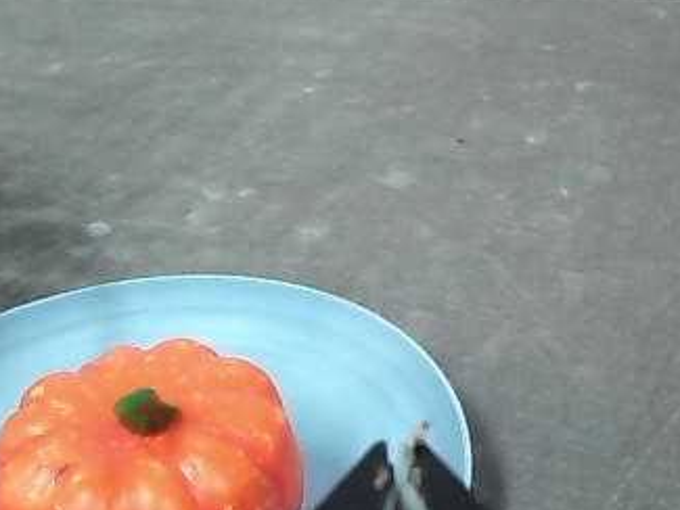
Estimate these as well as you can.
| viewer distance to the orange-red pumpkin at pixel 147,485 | 226 millimetres |
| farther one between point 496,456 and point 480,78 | Point 480,78 |
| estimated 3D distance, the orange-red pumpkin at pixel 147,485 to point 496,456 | 123 millimetres |
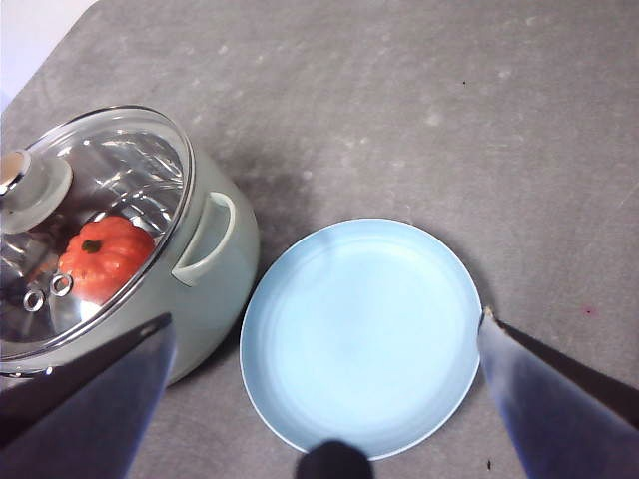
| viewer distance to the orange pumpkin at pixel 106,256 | 374 millimetres |
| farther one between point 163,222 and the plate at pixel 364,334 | Point 163,222 |
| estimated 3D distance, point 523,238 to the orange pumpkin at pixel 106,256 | 347 millimetres |
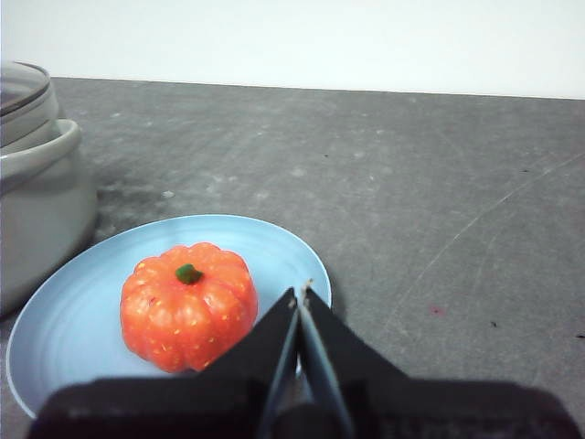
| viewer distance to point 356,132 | 572 millimetres |
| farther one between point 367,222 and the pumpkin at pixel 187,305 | Point 367,222 |
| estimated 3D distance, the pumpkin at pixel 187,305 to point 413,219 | 237 millimetres |
